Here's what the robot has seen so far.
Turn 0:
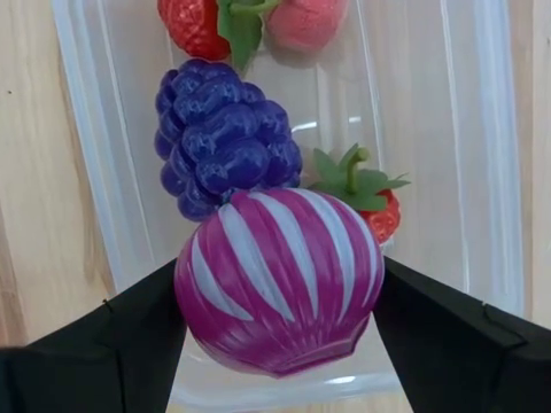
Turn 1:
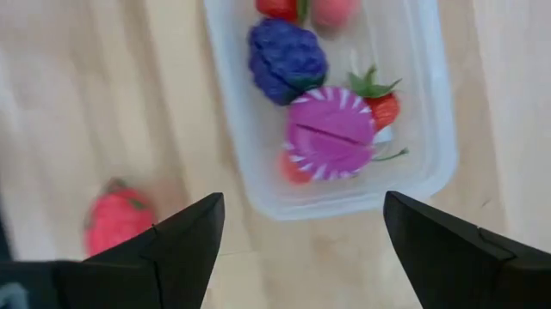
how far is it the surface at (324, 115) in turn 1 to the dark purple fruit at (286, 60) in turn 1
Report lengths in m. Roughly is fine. 0.04 m
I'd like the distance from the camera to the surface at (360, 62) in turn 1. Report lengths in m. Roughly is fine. 0.20 m
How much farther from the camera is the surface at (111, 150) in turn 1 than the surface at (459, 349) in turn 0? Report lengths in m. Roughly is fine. 0.17 m
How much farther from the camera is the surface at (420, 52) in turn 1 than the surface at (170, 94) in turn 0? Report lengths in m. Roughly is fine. 0.08 m
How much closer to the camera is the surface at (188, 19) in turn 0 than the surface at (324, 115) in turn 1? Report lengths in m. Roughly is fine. 0.03 m
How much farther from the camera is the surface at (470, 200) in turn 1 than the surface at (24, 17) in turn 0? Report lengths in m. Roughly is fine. 0.06 m
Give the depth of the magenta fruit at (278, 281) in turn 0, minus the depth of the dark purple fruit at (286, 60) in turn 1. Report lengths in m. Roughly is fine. -0.09 m
